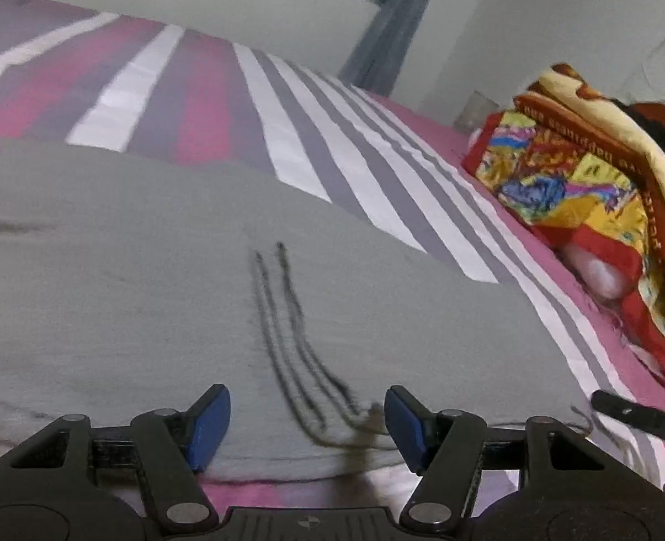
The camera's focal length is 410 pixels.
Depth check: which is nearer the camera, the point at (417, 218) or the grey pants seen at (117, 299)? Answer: The grey pants seen at (117, 299) is in front.
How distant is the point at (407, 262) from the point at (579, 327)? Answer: roughly 13.3 inches
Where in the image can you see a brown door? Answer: No brown door in view, so I can't say.
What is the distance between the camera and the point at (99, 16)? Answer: It's about 31.9 inches away.
